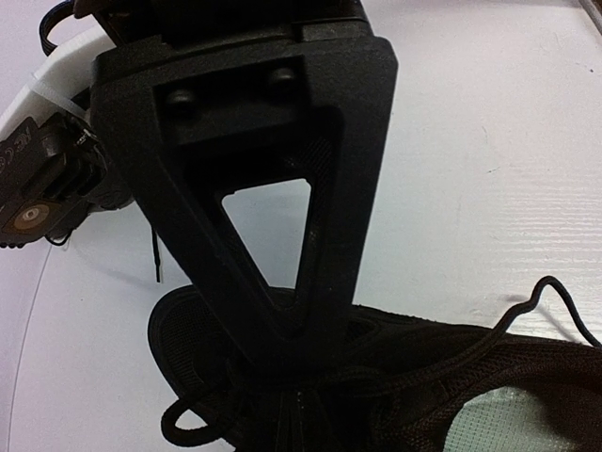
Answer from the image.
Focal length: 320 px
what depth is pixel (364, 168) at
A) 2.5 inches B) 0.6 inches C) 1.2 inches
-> A)
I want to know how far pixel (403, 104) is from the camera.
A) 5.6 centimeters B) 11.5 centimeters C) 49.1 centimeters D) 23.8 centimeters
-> D)
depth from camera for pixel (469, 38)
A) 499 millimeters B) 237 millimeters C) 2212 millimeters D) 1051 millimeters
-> B)
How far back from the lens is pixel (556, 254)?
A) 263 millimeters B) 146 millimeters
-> B)
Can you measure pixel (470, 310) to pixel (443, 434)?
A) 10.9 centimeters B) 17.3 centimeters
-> A)
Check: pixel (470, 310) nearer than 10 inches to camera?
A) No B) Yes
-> B)
